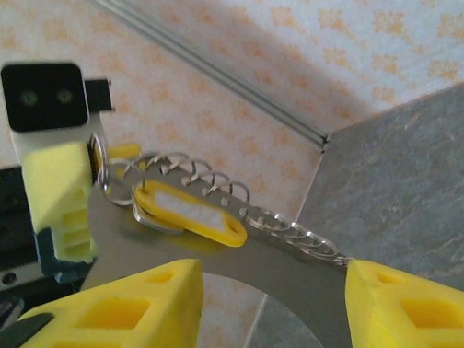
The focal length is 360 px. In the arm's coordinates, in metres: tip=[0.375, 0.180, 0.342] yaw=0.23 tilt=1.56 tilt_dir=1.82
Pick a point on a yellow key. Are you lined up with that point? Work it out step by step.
Yellow key: pixel (192, 215)
Going straight down, the gripper lands: below the picture
Gap right in the picture ≈ -0.037 m
Gap up in the picture ≈ 0.051 m
Picture right, in the arm's axes = (cos(yaw), sin(yaw)) = (cos(0.23), sin(0.23)) = (0.974, 0.228)
Picture up, in the arm's axes = (-sin(yaw), cos(yaw)) = (-0.228, 0.974)
Move = gap right × picture right + gap up × picture up = -0.037 × (0.974, 0.228) + 0.051 × (-0.228, 0.974) = (-0.048, 0.041) m
New position = tip + move = (0.375, 0.180) + (-0.048, 0.041) = (0.327, 0.221) m
Distance to move = √((-0.048)² + 0.041²) = 0.063 m
Lined up (within 0.02 m)? 0.063 ≥ 0.02, so no
